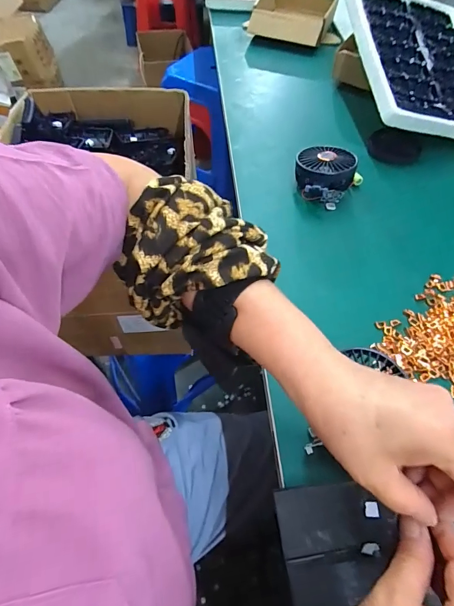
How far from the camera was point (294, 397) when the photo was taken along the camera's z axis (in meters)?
0.227

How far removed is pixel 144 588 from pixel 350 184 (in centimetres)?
51.6

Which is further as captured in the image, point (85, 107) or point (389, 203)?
point (85, 107)

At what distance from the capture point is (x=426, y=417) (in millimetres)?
196

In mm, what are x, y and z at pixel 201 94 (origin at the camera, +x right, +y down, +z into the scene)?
(-81, -665, 1108)

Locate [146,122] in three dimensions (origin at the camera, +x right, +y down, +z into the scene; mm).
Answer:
(-142, -320, 615)

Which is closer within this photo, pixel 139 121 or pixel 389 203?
pixel 389 203

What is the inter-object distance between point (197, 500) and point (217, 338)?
0.319m

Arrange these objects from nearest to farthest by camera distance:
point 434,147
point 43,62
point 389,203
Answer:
point 389,203, point 434,147, point 43,62

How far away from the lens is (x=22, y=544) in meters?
0.160

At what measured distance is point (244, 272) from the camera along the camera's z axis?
24.5cm

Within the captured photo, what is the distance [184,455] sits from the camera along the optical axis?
0.501 metres

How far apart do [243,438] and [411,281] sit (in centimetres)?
34.0

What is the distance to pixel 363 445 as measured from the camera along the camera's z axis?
206 millimetres

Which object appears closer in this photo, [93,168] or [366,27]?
[93,168]

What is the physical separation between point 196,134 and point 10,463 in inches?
50.10

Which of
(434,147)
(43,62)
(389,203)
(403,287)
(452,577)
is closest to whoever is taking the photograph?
(452,577)

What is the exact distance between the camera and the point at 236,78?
70.5 centimetres

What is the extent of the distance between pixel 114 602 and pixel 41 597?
4.8 centimetres

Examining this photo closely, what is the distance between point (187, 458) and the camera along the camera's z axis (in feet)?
1.645

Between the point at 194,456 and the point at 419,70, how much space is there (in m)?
0.708

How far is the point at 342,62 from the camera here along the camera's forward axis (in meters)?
0.662

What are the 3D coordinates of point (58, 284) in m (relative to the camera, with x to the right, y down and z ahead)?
(-0.107, -0.012, 0.224)
